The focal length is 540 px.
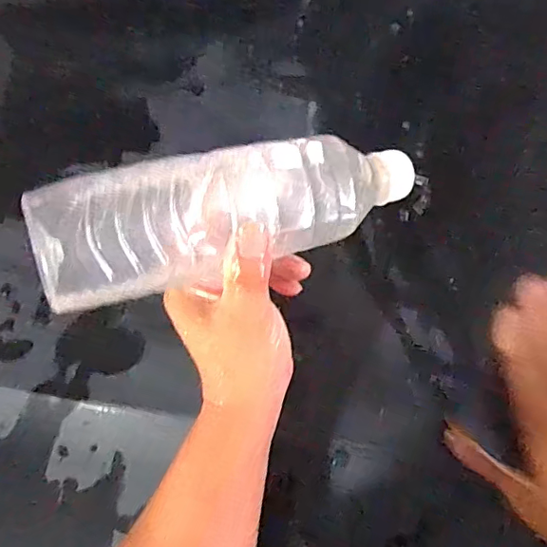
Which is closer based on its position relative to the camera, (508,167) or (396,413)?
(396,413)

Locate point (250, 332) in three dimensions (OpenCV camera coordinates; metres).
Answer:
(-0.013, 0.032, 0.293)

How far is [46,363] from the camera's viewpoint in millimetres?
416

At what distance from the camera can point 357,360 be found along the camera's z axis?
0.375m

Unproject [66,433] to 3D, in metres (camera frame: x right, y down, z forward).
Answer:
(-0.152, 0.117, 0.398)

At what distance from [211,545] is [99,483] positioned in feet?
0.411

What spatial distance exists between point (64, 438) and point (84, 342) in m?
0.071

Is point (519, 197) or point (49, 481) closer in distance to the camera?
point (49, 481)

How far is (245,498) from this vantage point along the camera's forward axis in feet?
1.017

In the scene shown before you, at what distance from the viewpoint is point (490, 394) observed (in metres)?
0.360

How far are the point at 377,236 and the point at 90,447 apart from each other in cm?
25.7

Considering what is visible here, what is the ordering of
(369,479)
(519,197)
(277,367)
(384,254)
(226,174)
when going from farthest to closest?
(519,197) → (384,254) → (369,479) → (277,367) → (226,174)

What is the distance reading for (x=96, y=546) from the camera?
1.216 feet

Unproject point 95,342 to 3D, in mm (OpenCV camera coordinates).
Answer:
(-135, 52, 414)

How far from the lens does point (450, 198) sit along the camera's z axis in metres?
0.441

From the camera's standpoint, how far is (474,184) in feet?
1.449

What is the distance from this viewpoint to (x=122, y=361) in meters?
0.410

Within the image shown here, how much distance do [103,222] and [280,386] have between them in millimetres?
136

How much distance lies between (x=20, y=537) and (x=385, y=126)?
1.372 ft

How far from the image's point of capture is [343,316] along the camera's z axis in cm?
38.2

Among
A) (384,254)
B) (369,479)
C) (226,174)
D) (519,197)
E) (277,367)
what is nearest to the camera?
(226,174)

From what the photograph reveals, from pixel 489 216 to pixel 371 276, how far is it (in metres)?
0.124

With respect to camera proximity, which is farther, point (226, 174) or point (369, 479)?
point (369, 479)
